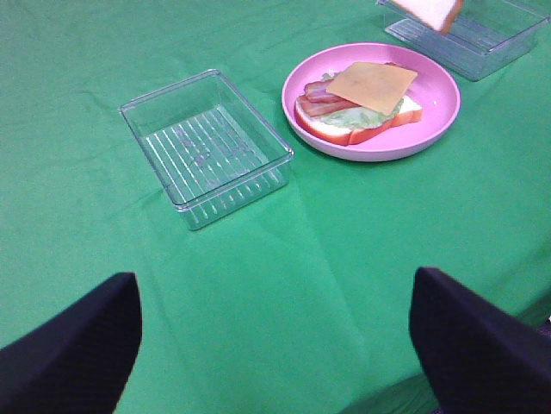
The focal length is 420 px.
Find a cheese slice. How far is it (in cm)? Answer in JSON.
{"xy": [375, 86], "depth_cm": 51.8}
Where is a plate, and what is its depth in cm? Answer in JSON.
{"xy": [433, 88], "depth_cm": 54.0}
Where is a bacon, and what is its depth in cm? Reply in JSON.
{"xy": [312, 108], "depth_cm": 50.3}
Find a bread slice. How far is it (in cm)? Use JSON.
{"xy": [410, 112], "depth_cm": 50.4}
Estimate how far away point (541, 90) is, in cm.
54.1
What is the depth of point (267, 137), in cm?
47.3
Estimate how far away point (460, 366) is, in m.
0.095
